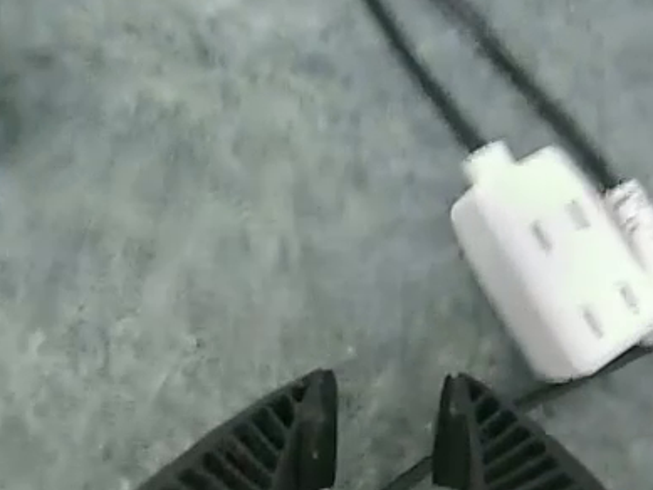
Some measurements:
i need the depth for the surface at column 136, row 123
18.2cm
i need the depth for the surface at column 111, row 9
19.1cm
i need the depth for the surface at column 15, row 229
16.7cm
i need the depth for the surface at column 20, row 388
15.6cm
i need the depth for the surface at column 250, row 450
11.3cm
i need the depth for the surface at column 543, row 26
22.6cm
